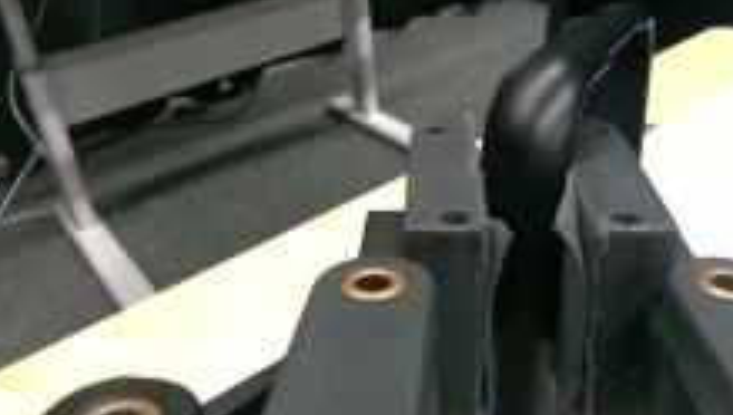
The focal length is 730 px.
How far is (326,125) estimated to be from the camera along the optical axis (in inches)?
80.30

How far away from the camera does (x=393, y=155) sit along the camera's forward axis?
185.6 cm

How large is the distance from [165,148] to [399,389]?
6.636ft

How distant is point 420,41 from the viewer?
8.126 ft

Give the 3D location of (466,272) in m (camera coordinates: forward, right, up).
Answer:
(0.085, 0.012, -0.008)

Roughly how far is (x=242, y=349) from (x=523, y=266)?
10.59 inches

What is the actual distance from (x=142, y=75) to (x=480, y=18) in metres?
1.383

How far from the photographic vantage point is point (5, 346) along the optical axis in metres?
1.451

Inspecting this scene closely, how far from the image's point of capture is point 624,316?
83mm

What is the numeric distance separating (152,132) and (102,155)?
15.4cm

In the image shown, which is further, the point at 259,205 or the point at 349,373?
the point at 259,205

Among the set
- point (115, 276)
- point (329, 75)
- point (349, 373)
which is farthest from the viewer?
point (329, 75)

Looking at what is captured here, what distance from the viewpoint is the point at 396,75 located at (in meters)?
2.246

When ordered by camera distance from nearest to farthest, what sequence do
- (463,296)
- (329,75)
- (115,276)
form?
(463,296) < (115,276) < (329,75)

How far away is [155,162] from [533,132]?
6.321 feet

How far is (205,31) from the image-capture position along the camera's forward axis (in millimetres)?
1715

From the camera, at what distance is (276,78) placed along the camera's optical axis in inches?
92.35

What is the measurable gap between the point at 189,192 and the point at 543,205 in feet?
5.784

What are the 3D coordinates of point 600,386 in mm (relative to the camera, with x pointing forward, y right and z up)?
(87, 29, -22)

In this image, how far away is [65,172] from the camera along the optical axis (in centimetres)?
157.9

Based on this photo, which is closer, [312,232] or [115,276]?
[312,232]

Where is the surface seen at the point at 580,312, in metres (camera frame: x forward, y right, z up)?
(0.087, 0.027, -0.013)
